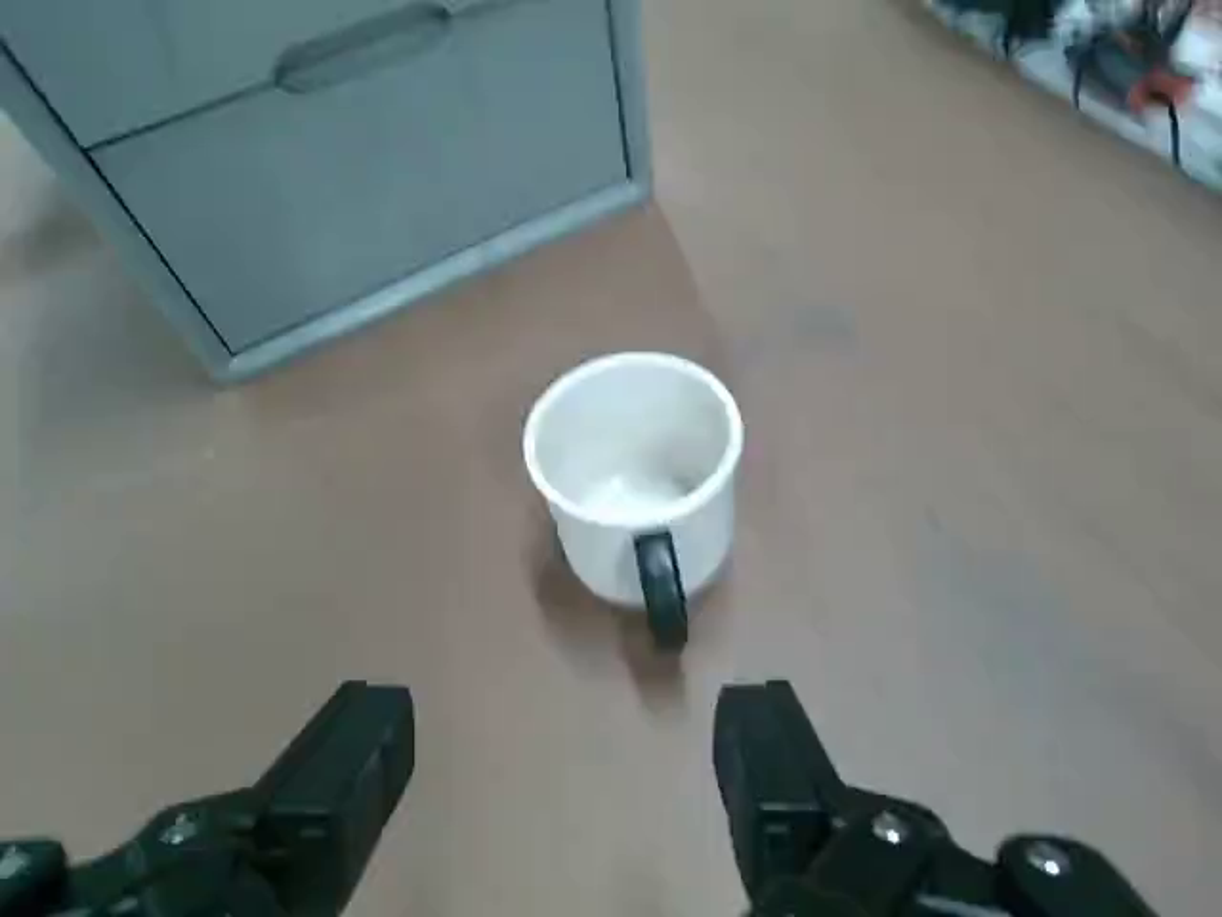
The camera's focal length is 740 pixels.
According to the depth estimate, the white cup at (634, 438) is 378 mm from the camera.
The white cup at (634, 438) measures 88 mm across.
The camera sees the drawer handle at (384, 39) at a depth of 415 mm.
